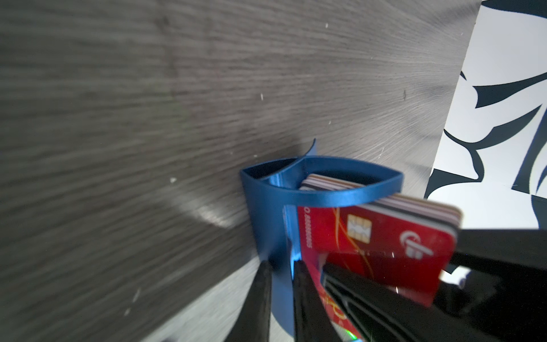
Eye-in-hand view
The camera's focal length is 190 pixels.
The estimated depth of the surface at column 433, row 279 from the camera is 0.07 m.
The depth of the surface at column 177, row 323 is 0.08 m.
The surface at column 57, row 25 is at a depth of 0.04 m.
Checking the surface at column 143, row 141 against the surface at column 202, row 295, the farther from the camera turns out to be the surface at column 202, row 295.
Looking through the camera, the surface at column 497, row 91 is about 0.39 m away.
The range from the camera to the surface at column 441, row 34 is 0.22 m.
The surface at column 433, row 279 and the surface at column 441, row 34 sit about 0.27 m from each other.
